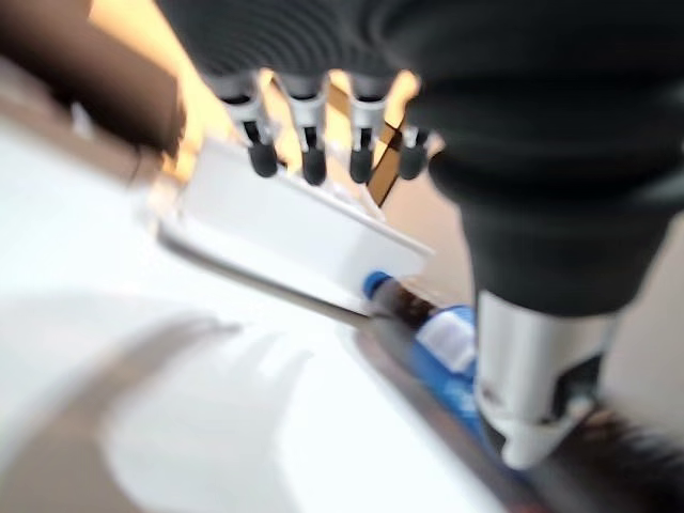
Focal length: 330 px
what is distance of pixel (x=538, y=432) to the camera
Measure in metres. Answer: 0.097 metres
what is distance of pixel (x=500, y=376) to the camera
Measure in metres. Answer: 0.093 metres
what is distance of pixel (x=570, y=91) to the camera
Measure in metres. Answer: 0.047 metres
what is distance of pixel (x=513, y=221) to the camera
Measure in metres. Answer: 0.061 metres
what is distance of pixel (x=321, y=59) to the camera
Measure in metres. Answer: 0.075 metres
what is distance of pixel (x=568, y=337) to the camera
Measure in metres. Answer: 0.076 metres
